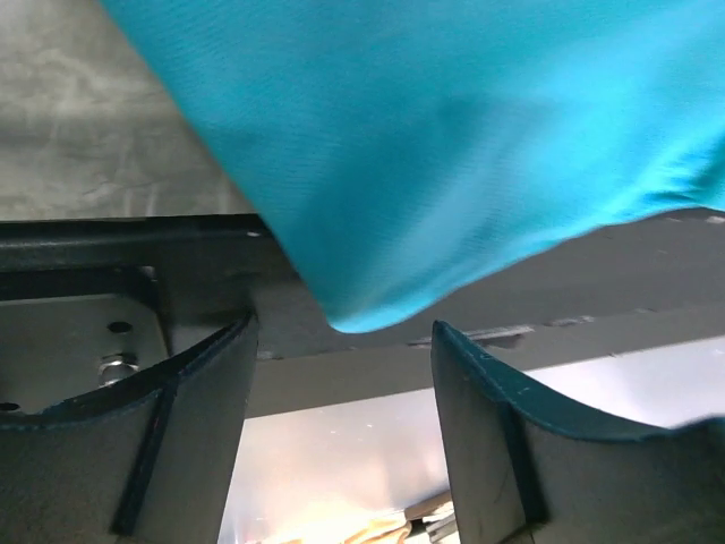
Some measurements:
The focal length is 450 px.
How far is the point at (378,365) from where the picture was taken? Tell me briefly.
The camera is 19.9 cm from the point at (378,365).

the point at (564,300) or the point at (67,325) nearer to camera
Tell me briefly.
The point at (67,325) is nearer.

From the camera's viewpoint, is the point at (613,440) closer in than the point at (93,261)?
yes

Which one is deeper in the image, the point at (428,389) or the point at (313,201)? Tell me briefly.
Looks like the point at (428,389).

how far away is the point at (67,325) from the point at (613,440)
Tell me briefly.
Around 13.5 cm, point to point.

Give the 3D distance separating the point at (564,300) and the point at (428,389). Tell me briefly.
Looks like 8.6 cm.

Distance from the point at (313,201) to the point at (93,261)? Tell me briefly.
6.0 cm or so.

